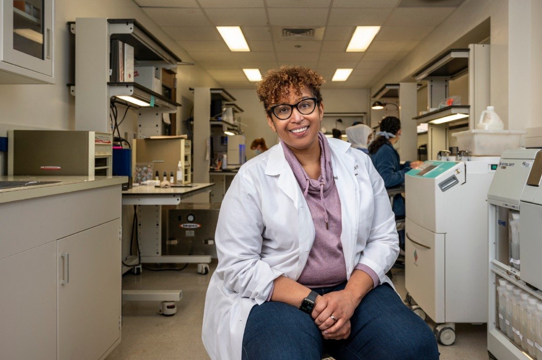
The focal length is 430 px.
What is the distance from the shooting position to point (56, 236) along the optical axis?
1.58 m

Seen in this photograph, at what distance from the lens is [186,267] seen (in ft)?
13.8

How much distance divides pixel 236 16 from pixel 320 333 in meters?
4.15

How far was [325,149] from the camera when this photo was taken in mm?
1506

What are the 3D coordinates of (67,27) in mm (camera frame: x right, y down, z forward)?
(-1442, -1085, 3062)

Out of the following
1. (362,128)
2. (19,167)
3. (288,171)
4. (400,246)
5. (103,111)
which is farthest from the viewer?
(362,128)

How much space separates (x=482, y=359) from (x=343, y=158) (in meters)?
1.50

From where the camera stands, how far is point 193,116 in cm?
644

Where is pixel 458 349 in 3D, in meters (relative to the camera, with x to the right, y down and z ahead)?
(1.02, 0.92, 2.34)

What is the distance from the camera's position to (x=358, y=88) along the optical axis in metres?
9.54

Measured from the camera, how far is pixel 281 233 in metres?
1.32

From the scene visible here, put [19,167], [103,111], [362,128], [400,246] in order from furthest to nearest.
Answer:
1. [362,128]
2. [400,246]
3. [103,111]
4. [19,167]

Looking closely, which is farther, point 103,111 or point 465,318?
point 103,111

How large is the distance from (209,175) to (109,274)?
4584mm

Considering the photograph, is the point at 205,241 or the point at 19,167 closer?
the point at 19,167

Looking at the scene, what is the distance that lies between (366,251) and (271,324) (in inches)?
18.0

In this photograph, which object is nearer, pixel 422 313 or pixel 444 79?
pixel 422 313

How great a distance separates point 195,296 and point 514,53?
3.16 meters

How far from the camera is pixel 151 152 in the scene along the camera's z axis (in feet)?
12.8

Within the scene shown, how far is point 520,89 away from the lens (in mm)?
3437

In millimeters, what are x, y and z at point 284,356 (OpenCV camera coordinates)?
(33, 432, 1053)

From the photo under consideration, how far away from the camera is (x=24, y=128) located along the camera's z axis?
8.47 ft

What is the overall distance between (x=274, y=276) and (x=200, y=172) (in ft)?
17.2
